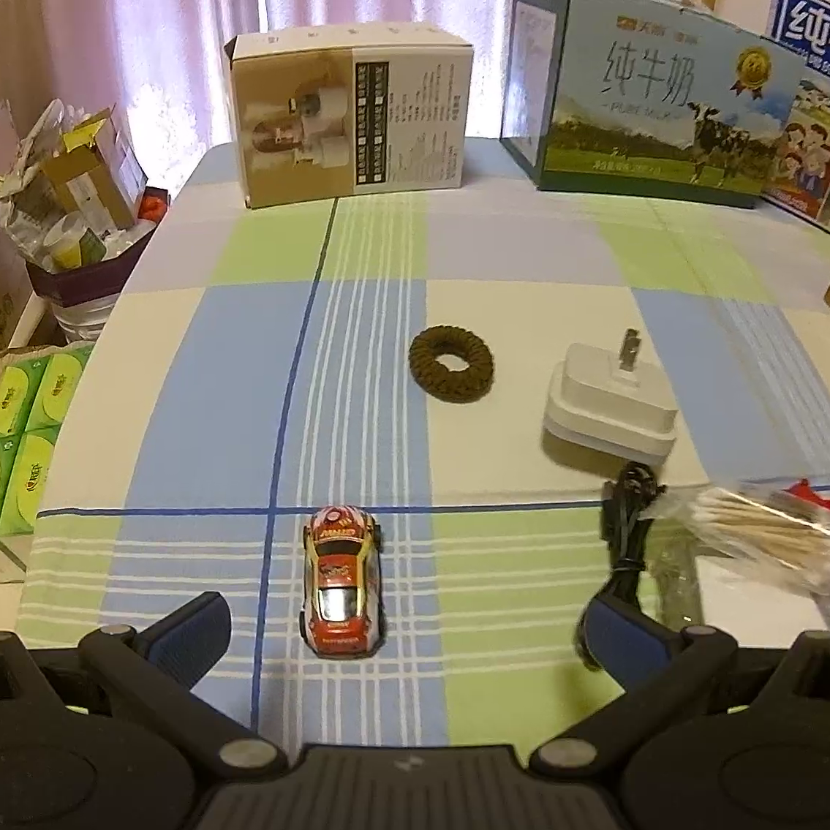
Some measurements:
If I'm looking through this camera, how far away is the pastel checked sheet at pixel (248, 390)? A rough figure will do. Tell me briefly. Depth: 28 cm.
If I'm looking through this camera, how far away is the beige product box at pixel (353, 107)? A rough figure will do. Tell me briefly. Depth: 35 cm.
If I'm looking through this camera, how far away is the brown cardboard box at pixel (97, 180)? A rough figure will do. Tell me briefly. Depth: 69 cm.
If I'm looking through this camera, how far away is the small toy car? A rough figure will do. Tell me briefly. Depth: 19 cm.
Teleop here, how wide is the small toy car so I can set the jaws? A rough figure will do. Tell me briefly. Approximately 3 cm.
